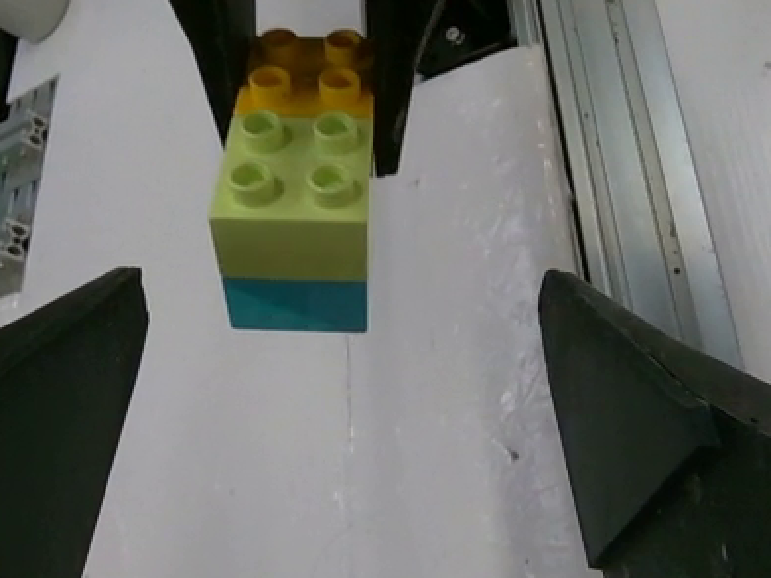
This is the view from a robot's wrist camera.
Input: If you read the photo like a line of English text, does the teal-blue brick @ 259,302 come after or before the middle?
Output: before
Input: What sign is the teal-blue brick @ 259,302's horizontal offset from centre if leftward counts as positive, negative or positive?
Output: positive
